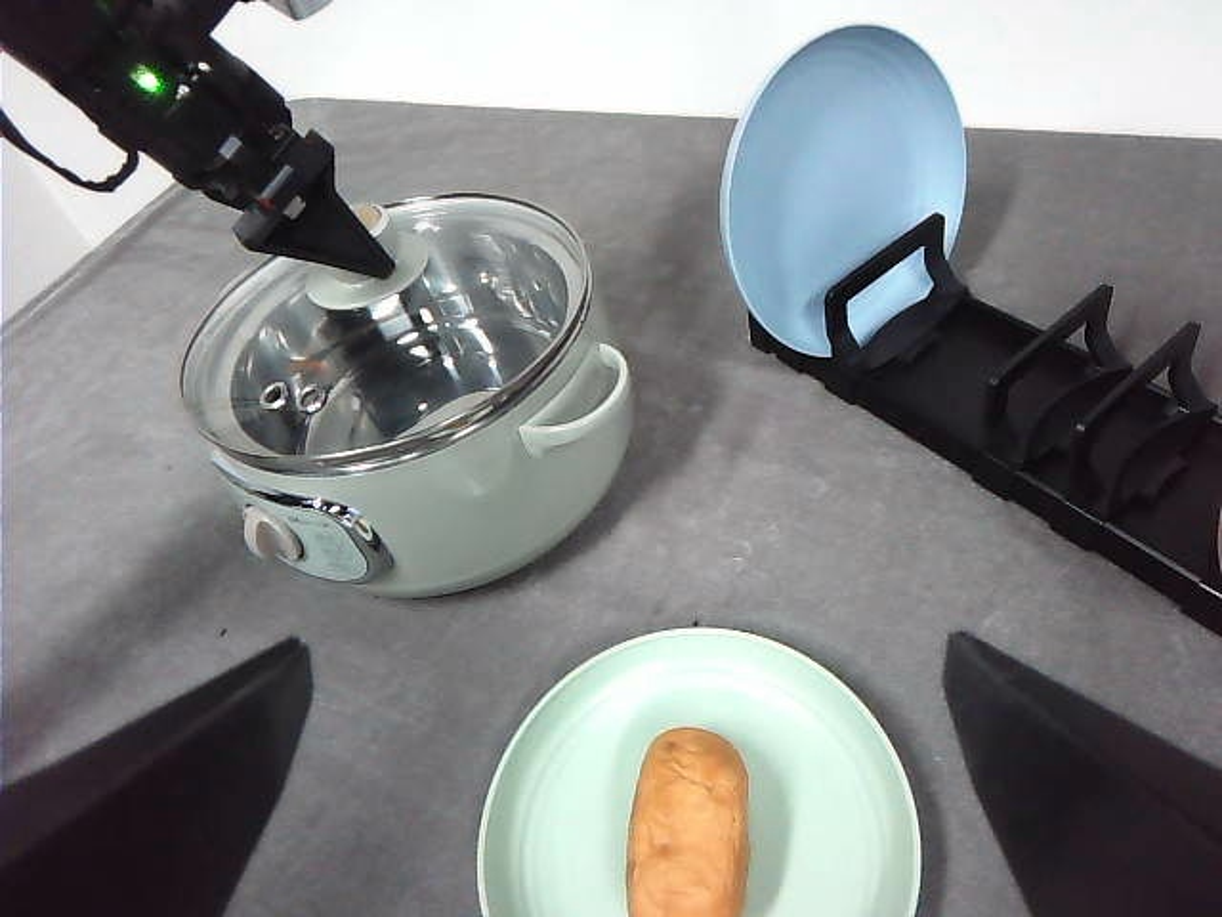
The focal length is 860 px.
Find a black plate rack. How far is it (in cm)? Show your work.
Pixel: (1072, 444)
Edge pixels: (981, 484), (1103, 287)
Apparent size = √((1103 − 981)² + (484 − 287)²) = 232 px
Physical size ≈ 12.8 cm
Depth = focal length × physical size / apparent size = 860 × 12.8 / 232 = 47.4 cm
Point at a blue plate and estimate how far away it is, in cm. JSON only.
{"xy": [846, 148], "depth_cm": 55.9}
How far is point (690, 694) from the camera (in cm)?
45.1
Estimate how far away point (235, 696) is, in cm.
10.4
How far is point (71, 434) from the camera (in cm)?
70.9
